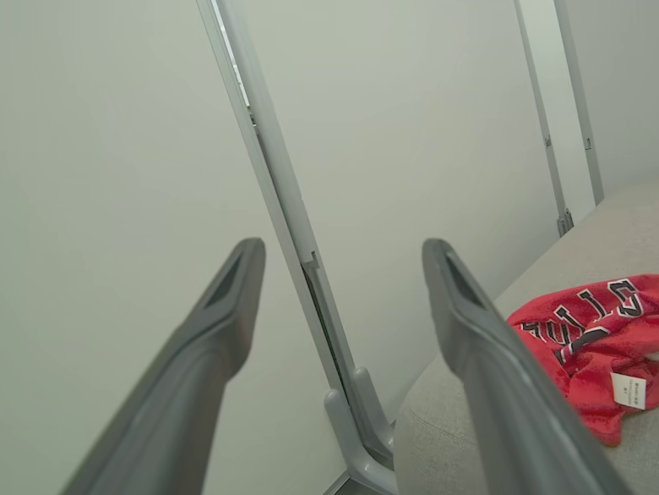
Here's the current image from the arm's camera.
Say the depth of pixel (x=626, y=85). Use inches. 44.3 inches
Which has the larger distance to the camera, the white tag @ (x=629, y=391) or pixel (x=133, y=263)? Pixel (x=133, y=263)
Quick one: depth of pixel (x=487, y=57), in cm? 116.3 centimetres
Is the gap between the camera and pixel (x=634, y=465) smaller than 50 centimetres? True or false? True
